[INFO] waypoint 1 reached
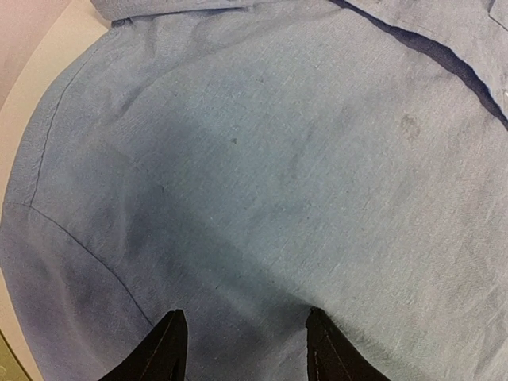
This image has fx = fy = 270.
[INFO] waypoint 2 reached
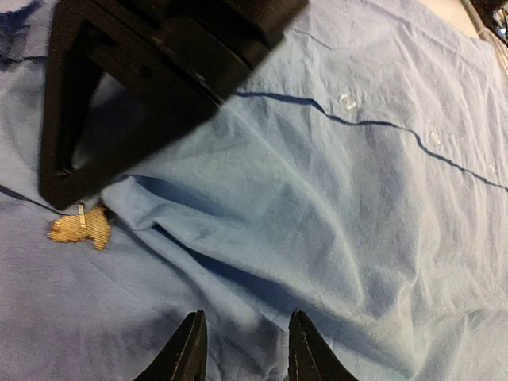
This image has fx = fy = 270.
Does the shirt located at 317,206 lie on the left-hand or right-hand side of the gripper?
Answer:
right
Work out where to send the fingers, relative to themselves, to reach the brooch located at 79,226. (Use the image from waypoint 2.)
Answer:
left: 73 mm, then up: 28 mm, then forward: 23 mm
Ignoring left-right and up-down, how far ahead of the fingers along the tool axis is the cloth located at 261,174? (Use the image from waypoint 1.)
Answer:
36 mm
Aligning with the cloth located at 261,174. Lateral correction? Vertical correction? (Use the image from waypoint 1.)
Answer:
right: 6 mm, then up: 46 mm
